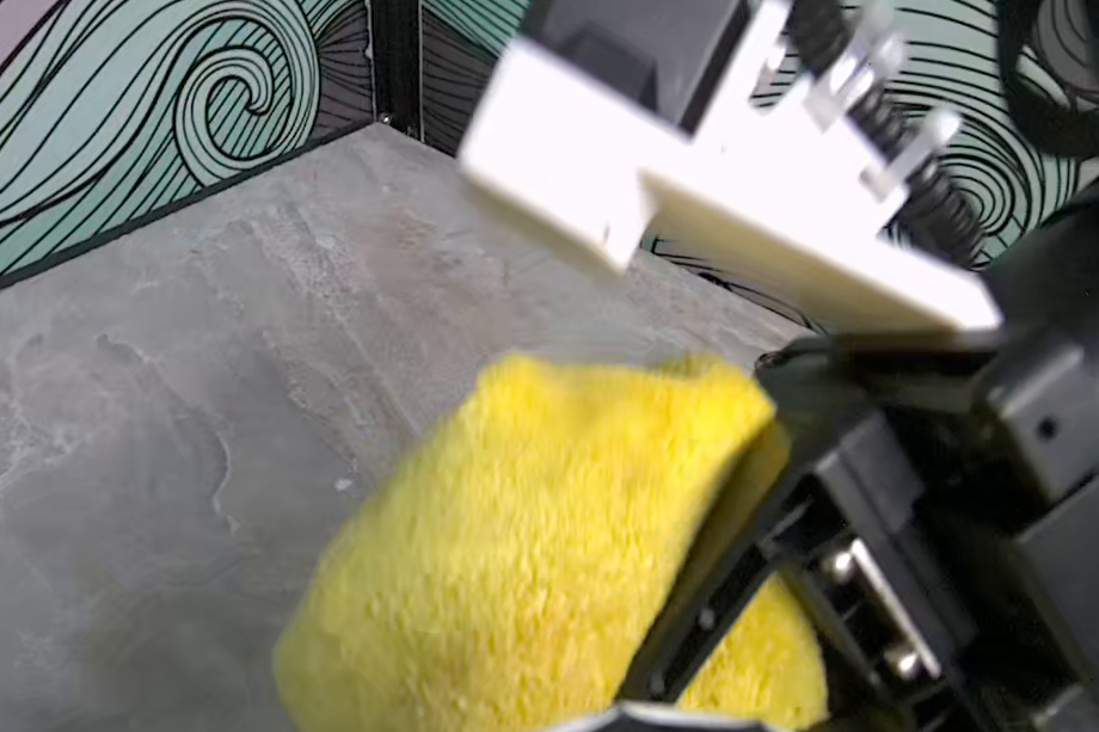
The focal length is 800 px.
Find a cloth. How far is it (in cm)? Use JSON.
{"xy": [534, 580], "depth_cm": 12.7}
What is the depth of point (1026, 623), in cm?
12.2
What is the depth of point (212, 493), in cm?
41.4
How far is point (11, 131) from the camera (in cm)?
49.1
